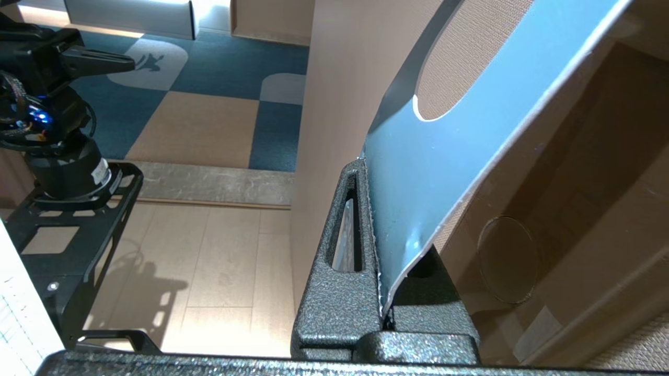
camera depth of the spot at (93, 24) = 2.8 m
the spot at (575, 349) z-depth = 0.1 m
estimated depth of the spot at (133, 253) = 1.2 m
